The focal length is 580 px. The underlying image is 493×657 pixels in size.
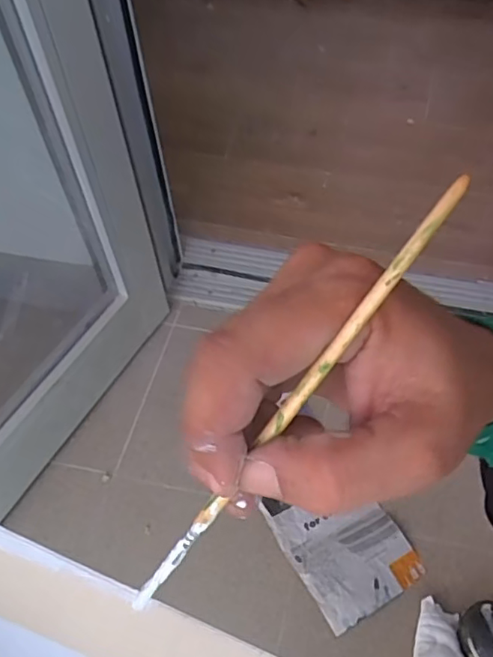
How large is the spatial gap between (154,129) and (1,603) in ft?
2.743

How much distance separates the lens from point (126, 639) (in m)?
0.195

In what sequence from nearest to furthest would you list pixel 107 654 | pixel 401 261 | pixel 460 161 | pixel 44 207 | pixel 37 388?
pixel 401 261 → pixel 107 654 → pixel 37 388 → pixel 44 207 → pixel 460 161

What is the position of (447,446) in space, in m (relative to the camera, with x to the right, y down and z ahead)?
(0.062, 0.037, 0.173)

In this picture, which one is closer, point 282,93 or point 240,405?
point 240,405

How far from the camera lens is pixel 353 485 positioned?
162 millimetres

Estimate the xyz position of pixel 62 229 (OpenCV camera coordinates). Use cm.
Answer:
(-30.4, -16.0, 100.8)

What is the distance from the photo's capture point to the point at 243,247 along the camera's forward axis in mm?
1122

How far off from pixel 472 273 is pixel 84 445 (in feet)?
2.455

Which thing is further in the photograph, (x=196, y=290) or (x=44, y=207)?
(x=196, y=290)

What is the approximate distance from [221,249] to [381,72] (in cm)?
63.6

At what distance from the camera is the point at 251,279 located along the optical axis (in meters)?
1.097

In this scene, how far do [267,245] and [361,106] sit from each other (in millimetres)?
442

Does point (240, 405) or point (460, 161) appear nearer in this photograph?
point (240, 405)

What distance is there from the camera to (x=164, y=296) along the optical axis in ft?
3.494

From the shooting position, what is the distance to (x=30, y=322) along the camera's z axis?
103.5 centimetres

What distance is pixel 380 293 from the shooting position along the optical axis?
0.164 m

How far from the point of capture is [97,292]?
3.535 ft

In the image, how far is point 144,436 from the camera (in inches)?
36.98

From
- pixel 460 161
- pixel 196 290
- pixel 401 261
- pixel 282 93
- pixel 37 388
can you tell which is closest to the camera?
pixel 401 261

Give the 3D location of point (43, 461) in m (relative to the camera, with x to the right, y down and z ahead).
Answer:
(-0.319, 0.212, 0.912)

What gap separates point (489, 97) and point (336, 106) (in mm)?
351

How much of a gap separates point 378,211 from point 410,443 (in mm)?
1075
